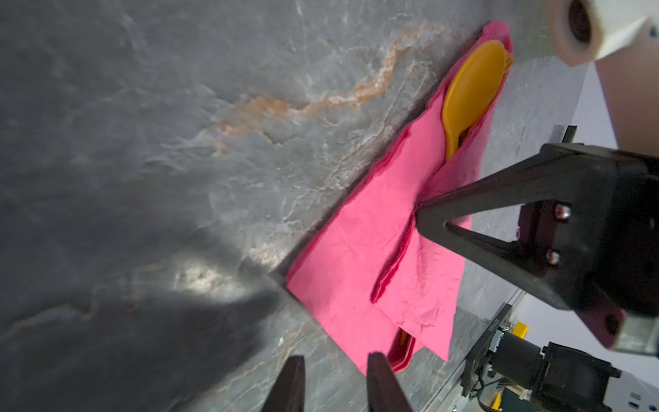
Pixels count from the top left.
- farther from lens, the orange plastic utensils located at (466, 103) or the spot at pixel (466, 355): The spot at pixel (466, 355)
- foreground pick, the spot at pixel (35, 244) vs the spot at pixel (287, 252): The spot at pixel (35, 244)
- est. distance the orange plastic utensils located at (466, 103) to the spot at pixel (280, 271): 131 mm
